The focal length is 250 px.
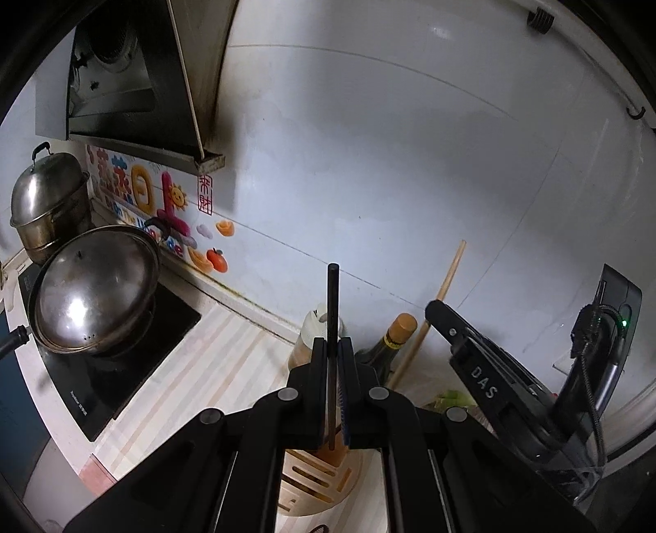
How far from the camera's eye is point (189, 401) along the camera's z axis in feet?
1.223

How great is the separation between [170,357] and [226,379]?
0.130m

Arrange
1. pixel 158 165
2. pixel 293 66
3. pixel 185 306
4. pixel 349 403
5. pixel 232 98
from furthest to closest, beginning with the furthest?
1. pixel 185 306
2. pixel 158 165
3. pixel 232 98
4. pixel 293 66
5. pixel 349 403

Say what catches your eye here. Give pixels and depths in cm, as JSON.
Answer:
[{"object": "dark chopstick", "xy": [332, 304], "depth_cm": 12.6}, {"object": "slotted holder", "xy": [315, 484], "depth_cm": 18.8}]

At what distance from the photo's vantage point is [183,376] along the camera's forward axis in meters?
0.403

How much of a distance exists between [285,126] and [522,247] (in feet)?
1.150

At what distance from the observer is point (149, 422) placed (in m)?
0.310

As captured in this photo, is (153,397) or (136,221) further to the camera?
(136,221)

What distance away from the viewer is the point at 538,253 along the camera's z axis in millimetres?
249

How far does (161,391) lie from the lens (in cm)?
36.3

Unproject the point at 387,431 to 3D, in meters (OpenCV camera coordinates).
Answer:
(0.017, 0.045, 0.063)

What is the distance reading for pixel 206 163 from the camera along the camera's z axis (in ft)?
0.925

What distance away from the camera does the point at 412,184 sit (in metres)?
0.276

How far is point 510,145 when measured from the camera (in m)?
0.198

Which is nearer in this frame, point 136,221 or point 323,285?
point 323,285

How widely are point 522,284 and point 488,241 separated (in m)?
0.091

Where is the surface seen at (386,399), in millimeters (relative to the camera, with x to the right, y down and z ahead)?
(19, 40, 75)
